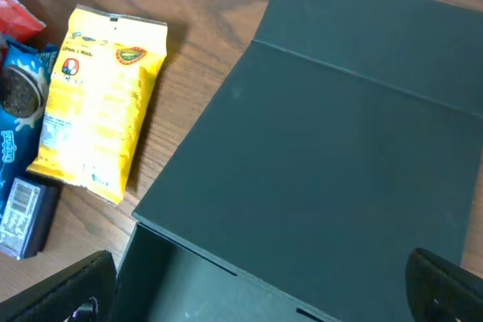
Based on the photo, the length of the yellow foil snack packet near x=113, y=52 is estimated at 0.168 meters.
From the lens, the yellow foil snack packet near x=113, y=52 is about 0.279 meters away.
